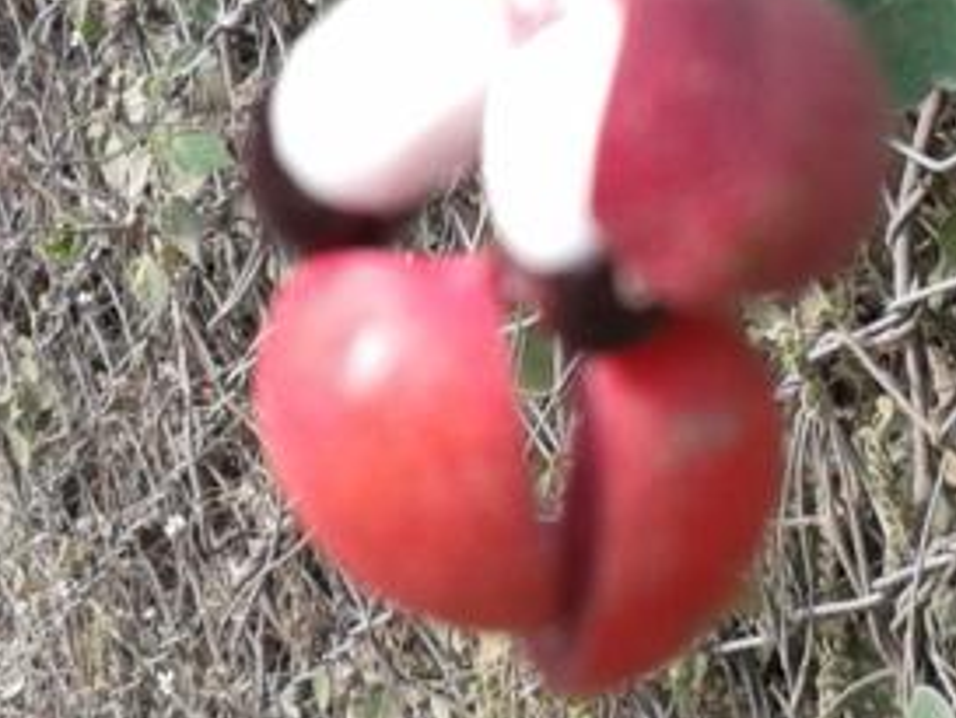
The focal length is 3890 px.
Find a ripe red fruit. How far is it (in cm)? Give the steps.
Pixel: (460, 464)
Endpoints: (264, 359), (747, 562)
Size in pixels = sqrt((747 - 264)^2 + (562 - 359)^2) = 524 px
Physical size ≈ 2.1 cm
Distance from the camera = focal length * physical size / size in pixels = 3890 * 2.1 / 524 = 15.6 cm
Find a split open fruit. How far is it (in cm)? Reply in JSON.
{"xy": [600, 229], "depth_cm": 14.9}
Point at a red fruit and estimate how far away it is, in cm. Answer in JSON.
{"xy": [677, 103], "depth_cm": 14.7}
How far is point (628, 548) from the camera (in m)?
0.15
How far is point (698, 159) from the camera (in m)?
0.15
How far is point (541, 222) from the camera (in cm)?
15.1
